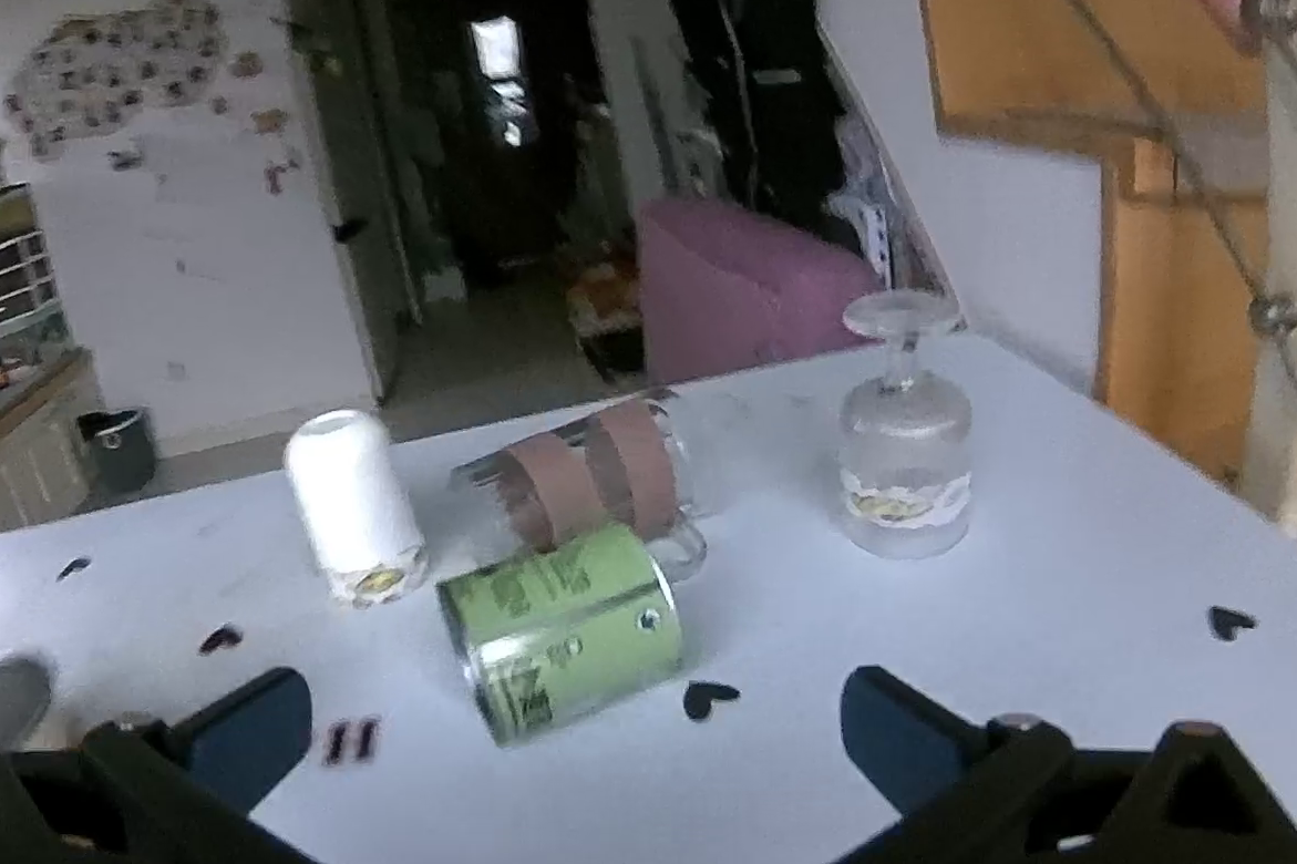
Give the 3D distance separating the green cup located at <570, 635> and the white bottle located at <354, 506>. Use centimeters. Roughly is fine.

17 centimetres

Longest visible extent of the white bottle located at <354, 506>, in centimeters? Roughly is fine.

11 centimetres

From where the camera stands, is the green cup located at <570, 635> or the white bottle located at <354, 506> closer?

The green cup

